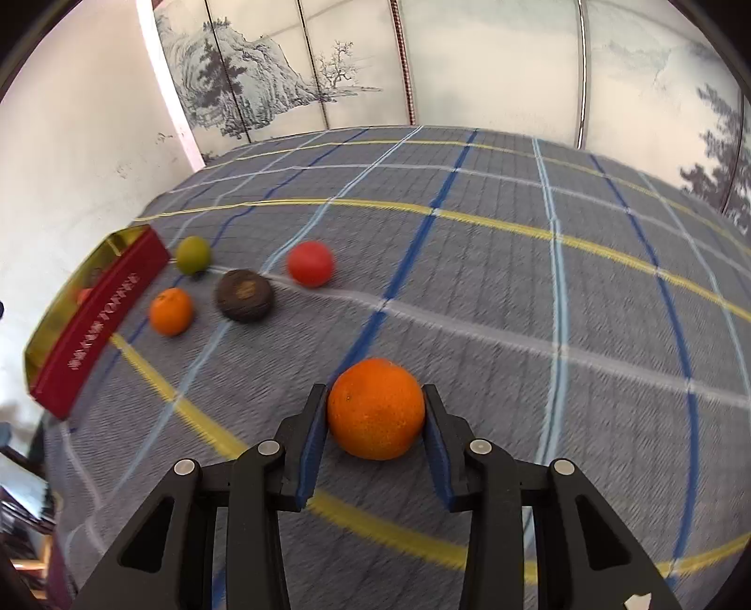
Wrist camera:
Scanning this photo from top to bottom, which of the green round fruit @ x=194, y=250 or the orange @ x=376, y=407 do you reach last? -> the orange
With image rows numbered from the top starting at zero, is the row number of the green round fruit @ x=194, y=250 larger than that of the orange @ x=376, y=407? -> no
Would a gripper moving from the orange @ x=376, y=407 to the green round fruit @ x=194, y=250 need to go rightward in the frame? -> no
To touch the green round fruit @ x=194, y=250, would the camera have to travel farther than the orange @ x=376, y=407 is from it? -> yes
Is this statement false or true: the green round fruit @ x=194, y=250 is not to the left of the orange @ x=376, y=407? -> false
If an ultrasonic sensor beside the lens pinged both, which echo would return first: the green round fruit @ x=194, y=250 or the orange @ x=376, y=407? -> the orange
